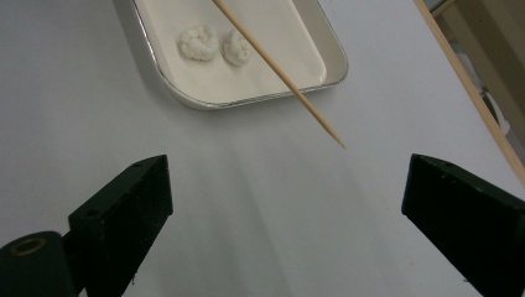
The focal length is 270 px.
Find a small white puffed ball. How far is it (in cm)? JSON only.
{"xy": [199, 40], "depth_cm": 16.5}
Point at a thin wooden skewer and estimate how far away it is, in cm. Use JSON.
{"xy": [239, 26], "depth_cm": 17.6}
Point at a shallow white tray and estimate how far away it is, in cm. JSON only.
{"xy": [212, 84], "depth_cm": 16.9}
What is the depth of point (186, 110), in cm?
15.7
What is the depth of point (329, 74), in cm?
21.8
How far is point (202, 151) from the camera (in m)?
0.153
